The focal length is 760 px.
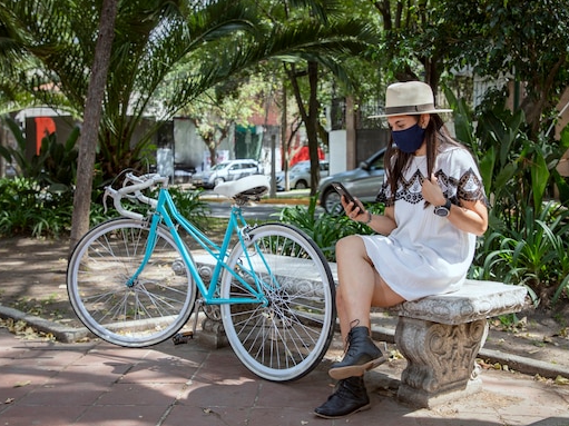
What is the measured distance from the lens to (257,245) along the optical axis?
14.5ft

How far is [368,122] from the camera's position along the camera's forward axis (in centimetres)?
2696

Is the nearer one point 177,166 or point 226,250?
point 226,250

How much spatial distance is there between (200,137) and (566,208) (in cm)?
3615

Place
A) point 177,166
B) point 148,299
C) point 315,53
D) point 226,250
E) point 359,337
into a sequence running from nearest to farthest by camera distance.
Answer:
point 359,337 < point 226,250 < point 148,299 < point 315,53 < point 177,166

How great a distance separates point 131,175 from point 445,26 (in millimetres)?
4196

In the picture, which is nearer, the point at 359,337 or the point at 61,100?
the point at 359,337

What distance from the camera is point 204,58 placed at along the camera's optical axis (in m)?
17.5

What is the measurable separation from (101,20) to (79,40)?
302 centimetres

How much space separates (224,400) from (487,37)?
482 cm

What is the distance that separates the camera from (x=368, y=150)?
26753mm

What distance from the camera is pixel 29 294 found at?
273 inches

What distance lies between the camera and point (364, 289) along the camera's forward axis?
375 cm

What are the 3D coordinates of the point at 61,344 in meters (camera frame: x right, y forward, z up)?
(-1.51, 5.20, -0.89)

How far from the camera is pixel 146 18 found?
10718mm

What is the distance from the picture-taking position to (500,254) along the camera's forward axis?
6.02 metres

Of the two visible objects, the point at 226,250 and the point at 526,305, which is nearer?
the point at 226,250

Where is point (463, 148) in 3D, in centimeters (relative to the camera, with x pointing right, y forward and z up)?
(92, 393, 33)

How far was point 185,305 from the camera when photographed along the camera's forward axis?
15.8ft

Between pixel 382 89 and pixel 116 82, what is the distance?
15.2 metres

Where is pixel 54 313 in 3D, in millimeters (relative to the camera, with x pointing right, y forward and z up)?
(-1847, 6126, -803)

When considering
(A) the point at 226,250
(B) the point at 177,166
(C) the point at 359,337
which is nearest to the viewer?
(C) the point at 359,337

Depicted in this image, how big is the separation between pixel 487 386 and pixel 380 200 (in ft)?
3.90
